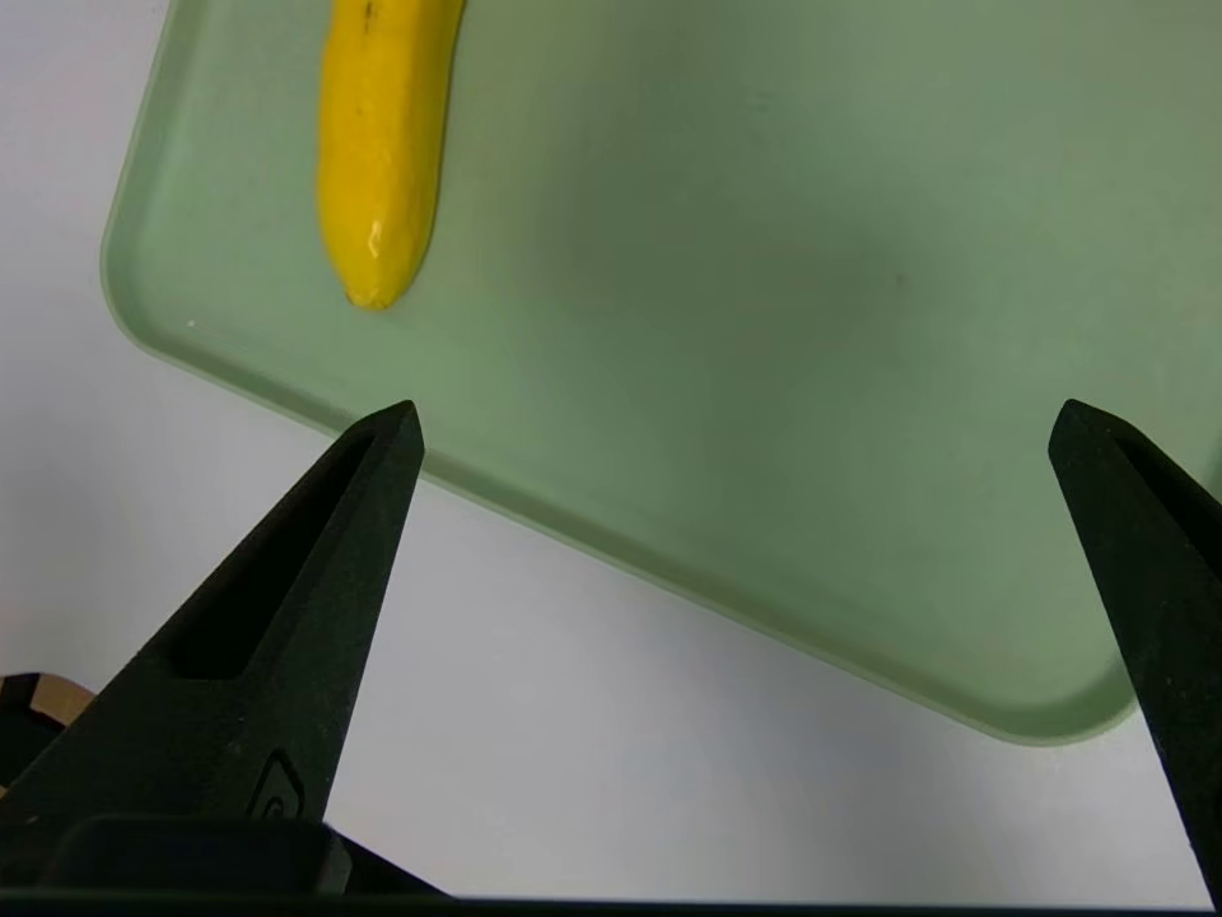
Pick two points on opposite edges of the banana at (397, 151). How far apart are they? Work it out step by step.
Physical size ≈ 3.8 cm
Edge pixels: (319, 141), (442, 158)
Size in the image = √((442 − 319)² + (158 − 141)²) = 124 px
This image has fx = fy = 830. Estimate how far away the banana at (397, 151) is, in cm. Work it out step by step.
Distance from the camera = focal length × physical size / size in the image = 830 × 3.8 / 124 = 25.4 cm
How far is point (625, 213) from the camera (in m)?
0.268
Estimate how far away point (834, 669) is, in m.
0.262
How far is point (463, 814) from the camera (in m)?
0.294
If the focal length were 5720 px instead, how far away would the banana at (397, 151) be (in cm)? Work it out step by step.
Distance from the camera = focal length × physical size / size in the image = 5720 × 3.8 / 124 = 175.3 cm
